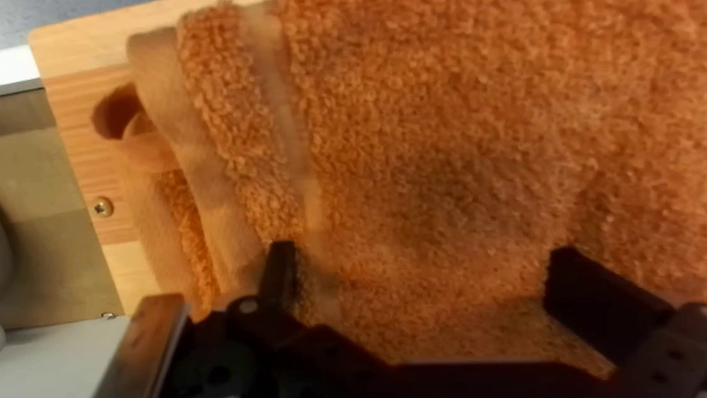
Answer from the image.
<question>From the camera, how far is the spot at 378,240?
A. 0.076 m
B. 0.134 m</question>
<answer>B.</answer>
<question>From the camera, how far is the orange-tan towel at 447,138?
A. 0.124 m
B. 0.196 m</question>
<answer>A.</answer>
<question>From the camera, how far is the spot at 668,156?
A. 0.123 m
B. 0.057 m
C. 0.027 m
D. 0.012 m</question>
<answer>A.</answer>
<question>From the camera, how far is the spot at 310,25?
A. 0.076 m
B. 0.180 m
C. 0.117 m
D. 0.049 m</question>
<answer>C.</answer>
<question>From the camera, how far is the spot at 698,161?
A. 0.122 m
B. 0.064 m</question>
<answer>A.</answer>
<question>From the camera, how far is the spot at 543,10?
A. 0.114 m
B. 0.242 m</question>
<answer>A.</answer>
